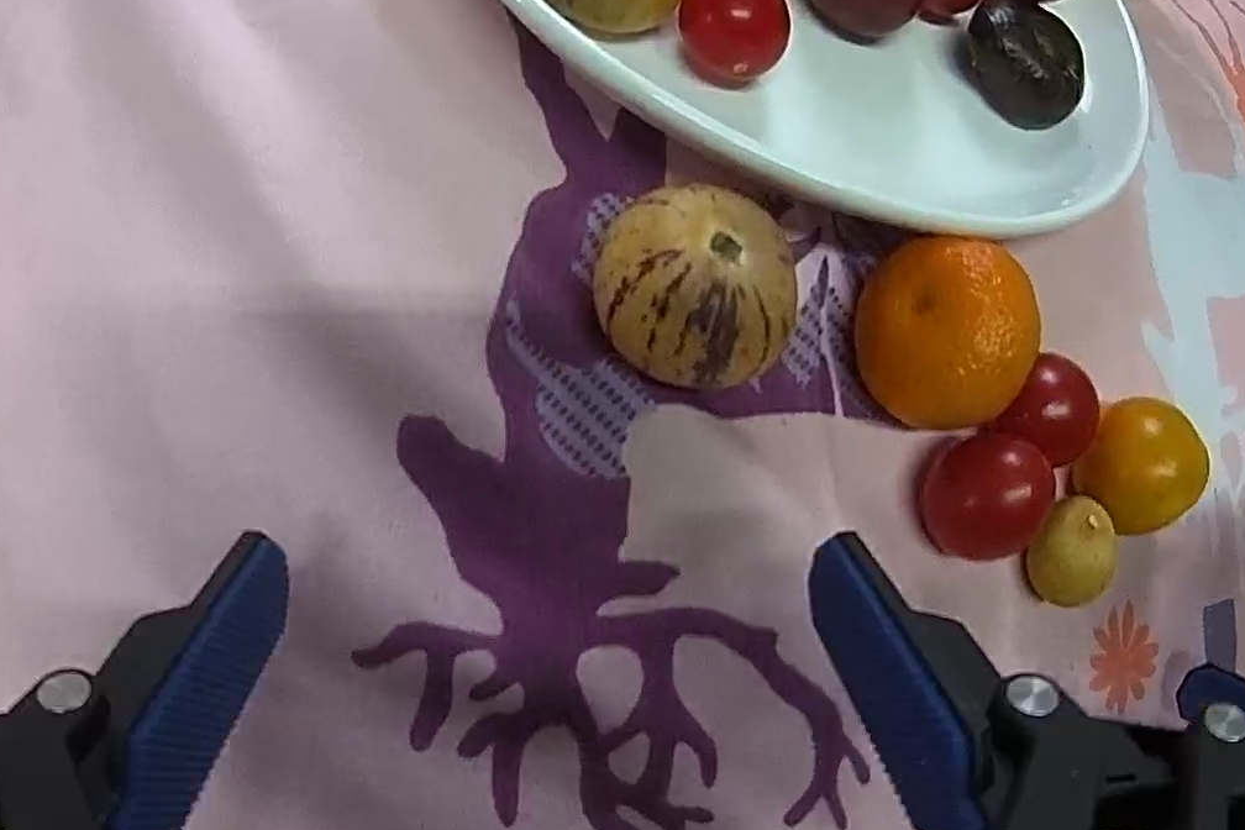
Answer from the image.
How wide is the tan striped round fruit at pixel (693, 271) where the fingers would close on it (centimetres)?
approximately 3.9 cm

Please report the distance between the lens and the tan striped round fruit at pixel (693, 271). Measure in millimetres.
approximately 137 mm

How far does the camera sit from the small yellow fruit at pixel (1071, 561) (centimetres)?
approximately 14.6 cm

